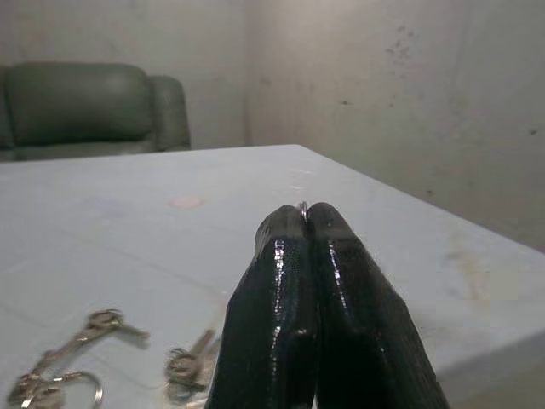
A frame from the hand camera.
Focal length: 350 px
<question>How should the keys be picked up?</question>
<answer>Grip them firmly by the ring or a key's head and lift gently so they don't scrape the table.</answer>
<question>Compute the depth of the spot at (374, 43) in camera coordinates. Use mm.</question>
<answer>Approx. 922 mm</answer>
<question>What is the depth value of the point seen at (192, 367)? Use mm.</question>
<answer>Approx. 227 mm</answer>
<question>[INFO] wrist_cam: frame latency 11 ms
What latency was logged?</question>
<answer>11 ms</answer>
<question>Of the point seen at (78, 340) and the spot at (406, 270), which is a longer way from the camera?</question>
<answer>The spot at (406, 270)</answer>
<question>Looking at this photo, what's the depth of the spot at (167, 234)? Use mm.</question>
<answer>Approx. 416 mm</answer>
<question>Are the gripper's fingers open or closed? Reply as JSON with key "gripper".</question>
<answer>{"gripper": "closed"}</answer>
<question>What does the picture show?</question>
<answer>A black gripper over a white table with some metal items lying on it, with a padded chair and a stained wall behind.</answer>
